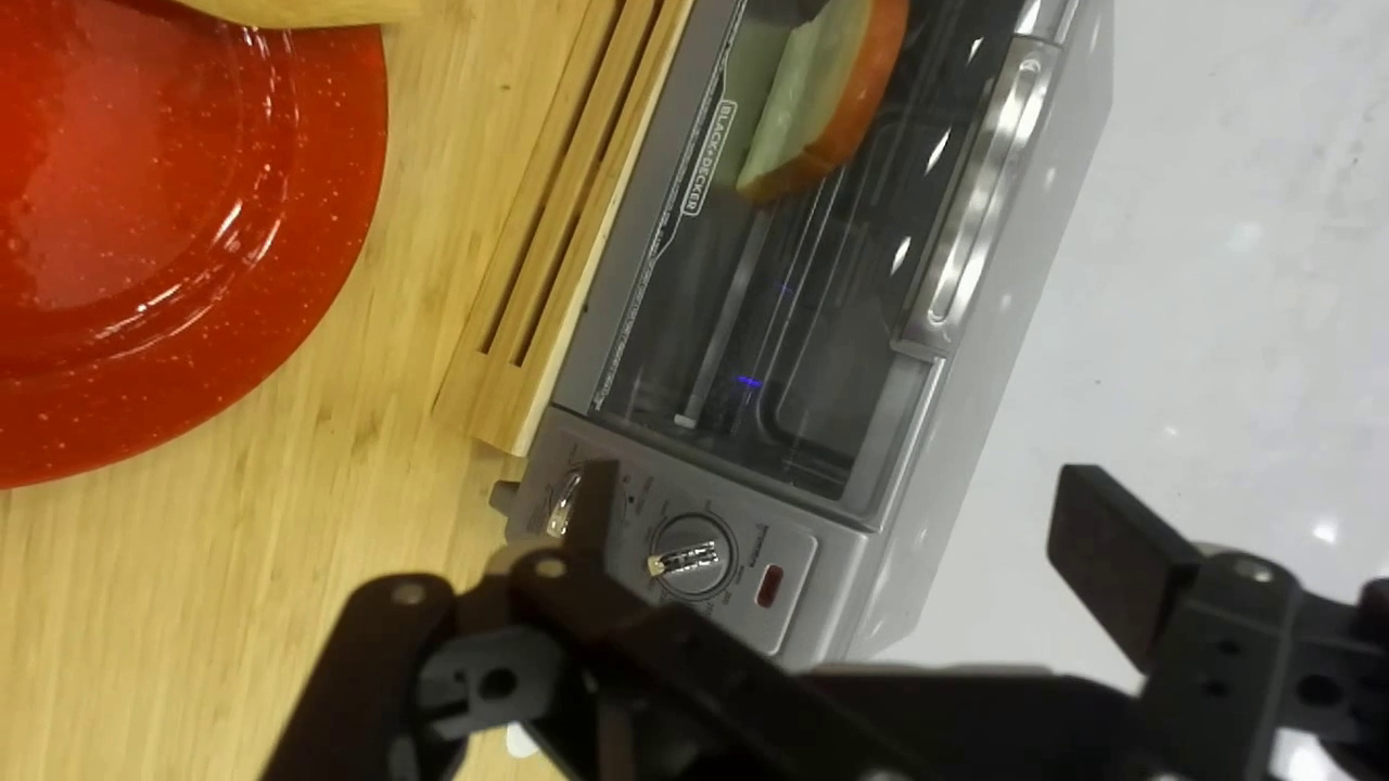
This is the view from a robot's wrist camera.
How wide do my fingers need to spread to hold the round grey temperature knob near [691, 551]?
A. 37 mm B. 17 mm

A

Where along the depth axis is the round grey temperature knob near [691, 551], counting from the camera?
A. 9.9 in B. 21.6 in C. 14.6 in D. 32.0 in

C

